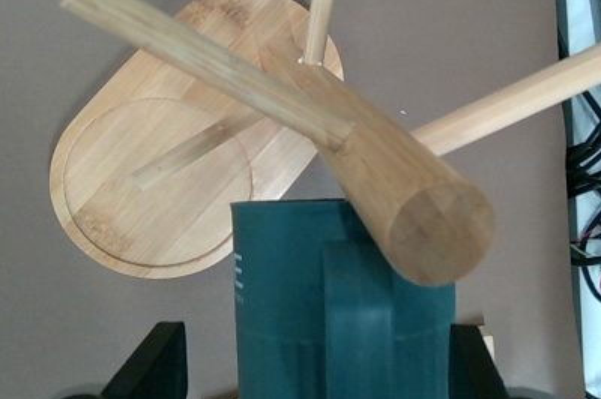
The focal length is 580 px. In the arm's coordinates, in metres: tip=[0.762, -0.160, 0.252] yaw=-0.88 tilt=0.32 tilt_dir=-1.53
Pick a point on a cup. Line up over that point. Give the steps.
Cup: at (341, 381)
Where the gripper would land: (316, 368)
Gap right in the picture ≈ 0.004 m
Gap up in the picture ≈ 0.007 m (measured in the arm's xy plane; from this camera angle, the point appears below the landing spot)
Picture right, in the arm's axes = (cos(yaw), sin(yaw)) = (cos(-0.88), sin(-0.88)) = (0.637, -0.771)
Picture up, in the arm's axes = (-sin(yaw), cos(yaw)) = (0.771, 0.637)
Move = gap right × picture right + gap up × picture up = 0.004 × (0.637, -0.771) + 0.007 × (0.771, 0.637) = (0.008, 0.001) m
New position = tip + move = (0.762, -0.160) + (0.008, 0.001) = (0.770, -0.159) m
Distance to move = √(0.008² + 0.001²) = 0.008 m
Lined up to begin with (within 0.02 m)? 0.008 < 0.02, so yes
